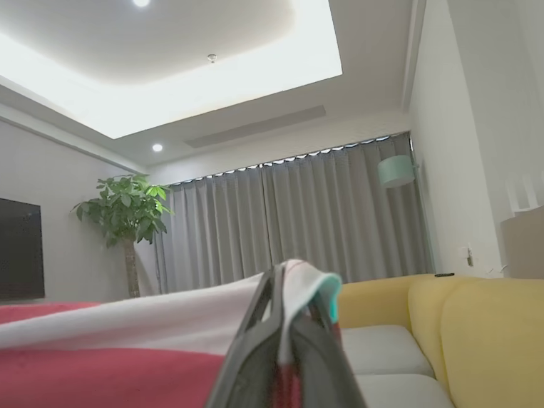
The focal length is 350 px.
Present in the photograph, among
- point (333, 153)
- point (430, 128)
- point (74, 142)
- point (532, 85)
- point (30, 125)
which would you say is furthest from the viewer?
point (333, 153)

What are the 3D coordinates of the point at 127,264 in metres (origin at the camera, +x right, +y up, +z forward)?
(-1.344, -0.565, 3.285)

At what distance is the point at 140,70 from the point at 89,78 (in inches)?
15.21

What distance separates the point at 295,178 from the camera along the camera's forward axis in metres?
3.714

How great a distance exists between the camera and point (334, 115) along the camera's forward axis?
357.1 cm

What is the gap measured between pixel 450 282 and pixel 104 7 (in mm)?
2322

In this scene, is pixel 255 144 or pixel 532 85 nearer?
pixel 532 85

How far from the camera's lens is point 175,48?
8.214 feet

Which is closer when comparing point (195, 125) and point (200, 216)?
point (195, 125)

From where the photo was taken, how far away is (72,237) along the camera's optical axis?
9.849 ft

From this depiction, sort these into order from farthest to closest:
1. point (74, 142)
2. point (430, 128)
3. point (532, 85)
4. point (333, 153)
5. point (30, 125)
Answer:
1. point (333, 153)
2. point (74, 142)
3. point (30, 125)
4. point (430, 128)
5. point (532, 85)

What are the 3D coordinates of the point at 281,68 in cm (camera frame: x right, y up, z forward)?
(7.3, 100.6, 278.5)

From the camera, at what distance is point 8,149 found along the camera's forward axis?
266.6 cm

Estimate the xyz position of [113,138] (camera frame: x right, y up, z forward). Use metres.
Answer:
(-1.447, 0.593, 3.345)

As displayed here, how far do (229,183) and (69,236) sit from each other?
163.7 cm

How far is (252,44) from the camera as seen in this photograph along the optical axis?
252.8cm

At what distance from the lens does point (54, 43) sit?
2364 millimetres

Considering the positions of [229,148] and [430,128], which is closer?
[430,128]

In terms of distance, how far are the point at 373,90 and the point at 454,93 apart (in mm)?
1465

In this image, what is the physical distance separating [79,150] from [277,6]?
2.168 meters

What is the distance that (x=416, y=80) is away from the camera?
2745 mm

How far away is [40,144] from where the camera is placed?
2950 mm

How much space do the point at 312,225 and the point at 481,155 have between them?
2.163 metres
